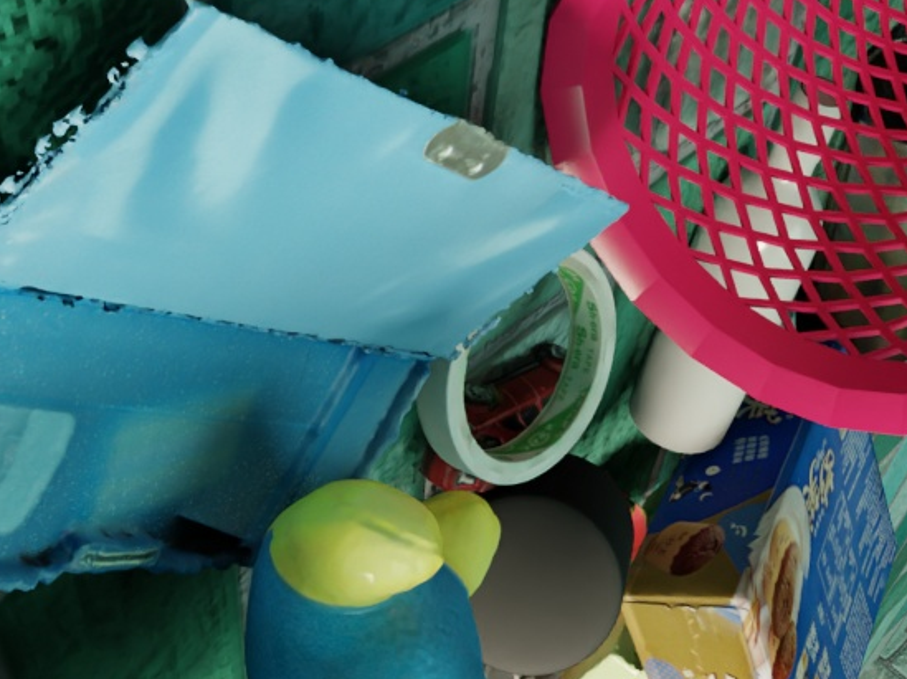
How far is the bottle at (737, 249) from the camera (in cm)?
68.7
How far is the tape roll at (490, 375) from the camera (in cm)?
56.2
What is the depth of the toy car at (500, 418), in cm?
62.4
